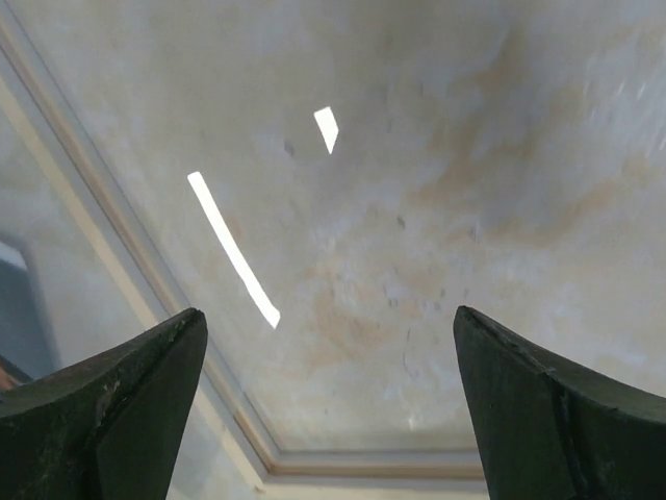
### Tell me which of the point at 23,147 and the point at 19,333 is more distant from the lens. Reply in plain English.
Of the point at 23,147 and the point at 19,333, the more remote from the camera is the point at 19,333.

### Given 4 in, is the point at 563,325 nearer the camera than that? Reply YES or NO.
NO.

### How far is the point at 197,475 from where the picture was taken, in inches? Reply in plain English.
From the lens, the point at 197,475 is about 13.9 in away.

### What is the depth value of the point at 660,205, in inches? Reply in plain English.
Looking through the camera, the point at 660,205 is about 5.8 in away.

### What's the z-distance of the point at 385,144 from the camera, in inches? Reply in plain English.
From the lens, the point at 385,144 is about 6.9 in away.

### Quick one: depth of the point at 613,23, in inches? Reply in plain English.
The depth of the point at 613,23 is 5.1 in.

